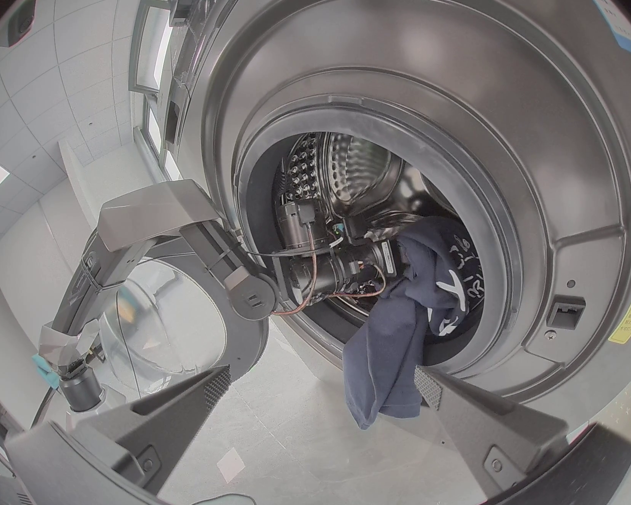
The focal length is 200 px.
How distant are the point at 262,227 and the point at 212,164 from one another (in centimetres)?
11.3

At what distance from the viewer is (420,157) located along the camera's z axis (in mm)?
88

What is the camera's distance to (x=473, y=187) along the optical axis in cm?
7.9

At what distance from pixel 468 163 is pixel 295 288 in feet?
0.653

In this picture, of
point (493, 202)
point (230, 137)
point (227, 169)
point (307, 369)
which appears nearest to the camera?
point (493, 202)

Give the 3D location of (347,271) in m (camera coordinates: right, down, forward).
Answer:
(0.039, 0.023, 0.238)

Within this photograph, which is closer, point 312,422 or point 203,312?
point 203,312

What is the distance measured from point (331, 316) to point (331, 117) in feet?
0.975

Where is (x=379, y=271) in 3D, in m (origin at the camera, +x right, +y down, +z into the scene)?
(0.082, 0.024, 0.249)

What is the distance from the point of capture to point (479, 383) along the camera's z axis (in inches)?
5.21

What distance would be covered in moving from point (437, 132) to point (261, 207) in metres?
0.224

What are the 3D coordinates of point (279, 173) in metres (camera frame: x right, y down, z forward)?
(-0.045, -0.100, 0.242)

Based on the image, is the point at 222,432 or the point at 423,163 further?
the point at 222,432

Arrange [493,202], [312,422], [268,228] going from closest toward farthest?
[493,202], [268,228], [312,422]

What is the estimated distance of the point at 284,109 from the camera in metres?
0.125

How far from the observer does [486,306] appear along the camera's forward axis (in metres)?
0.099

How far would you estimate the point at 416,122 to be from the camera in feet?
0.266

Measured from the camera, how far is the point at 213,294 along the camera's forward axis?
320 mm

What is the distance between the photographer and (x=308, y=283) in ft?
0.743

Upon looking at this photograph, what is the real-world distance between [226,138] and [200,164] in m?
0.100

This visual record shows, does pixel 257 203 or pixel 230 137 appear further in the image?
pixel 257 203

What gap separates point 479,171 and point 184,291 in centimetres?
39.8

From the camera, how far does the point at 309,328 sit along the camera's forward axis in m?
0.326
